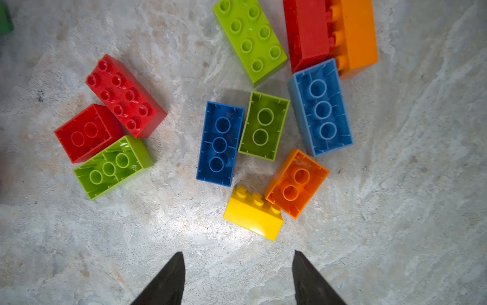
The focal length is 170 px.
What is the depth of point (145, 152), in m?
0.168
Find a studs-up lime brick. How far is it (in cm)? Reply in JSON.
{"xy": [241, 16], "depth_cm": 13.2}
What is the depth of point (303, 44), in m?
0.122
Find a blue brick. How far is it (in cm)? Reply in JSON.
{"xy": [315, 87], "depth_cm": 13.8}
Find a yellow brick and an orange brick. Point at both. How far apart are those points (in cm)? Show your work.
Yellow brick: at (251, 212), depth ≈ 14.3 cm
Orange brick: at (300, 176), depth ≈ 15.1 cm
Difference across the image ≈ 5.2 cm
Depth difference = 15.1 - 14.3 = 0.8 cm
Straight-line distance = √(difference across the image² + depth difference²) = √(5.2² + 0.8²) = 5.3 cm
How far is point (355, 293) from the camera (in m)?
0.177
